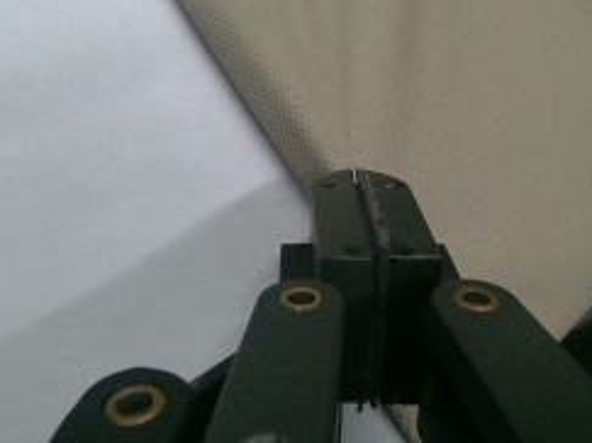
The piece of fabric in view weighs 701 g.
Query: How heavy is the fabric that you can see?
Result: 701 g
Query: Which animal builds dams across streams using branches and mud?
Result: The beaver
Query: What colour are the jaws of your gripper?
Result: The jaws are black.
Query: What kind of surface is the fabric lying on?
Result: A plain white surface
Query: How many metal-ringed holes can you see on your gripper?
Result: There are three metal-ringed holes.
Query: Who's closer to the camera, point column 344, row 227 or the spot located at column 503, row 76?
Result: Point column 344, row 227
